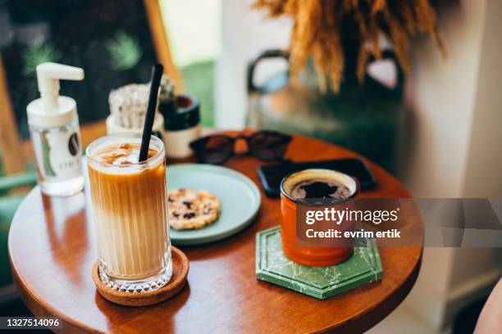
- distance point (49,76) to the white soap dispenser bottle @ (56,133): 0.065 meters
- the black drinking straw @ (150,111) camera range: 0.851 meters
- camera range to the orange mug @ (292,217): 0.912 meters
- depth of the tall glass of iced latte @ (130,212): 0.862 meters
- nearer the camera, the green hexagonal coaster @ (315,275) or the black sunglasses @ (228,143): the green hexagonal coaster
